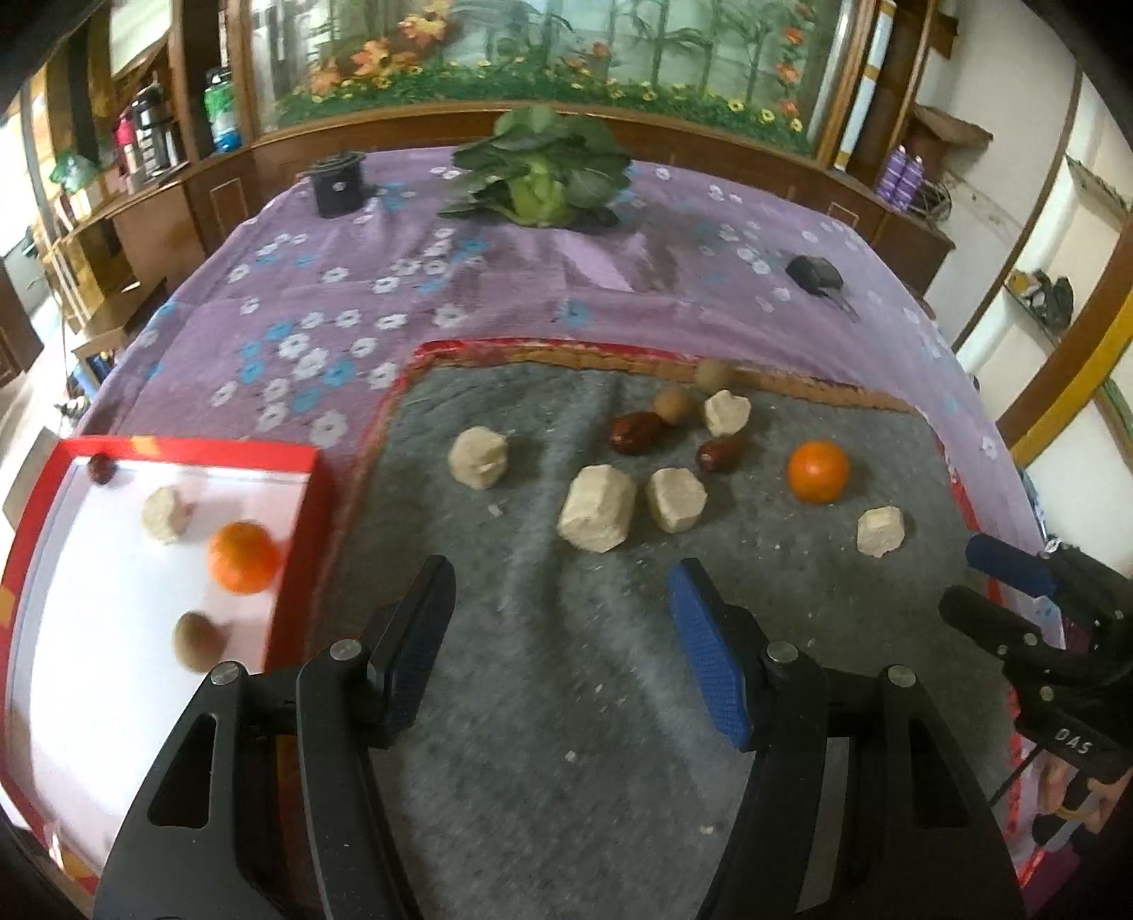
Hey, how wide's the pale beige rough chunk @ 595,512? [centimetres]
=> 2.8 centimetres
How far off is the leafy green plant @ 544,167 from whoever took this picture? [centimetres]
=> 30.9 centimetres
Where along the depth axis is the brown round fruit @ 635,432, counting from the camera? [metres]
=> 0.209 metres
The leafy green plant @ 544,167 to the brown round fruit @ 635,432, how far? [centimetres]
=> 26.1 centimetres
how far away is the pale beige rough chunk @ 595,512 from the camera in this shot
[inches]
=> 6.7 inches
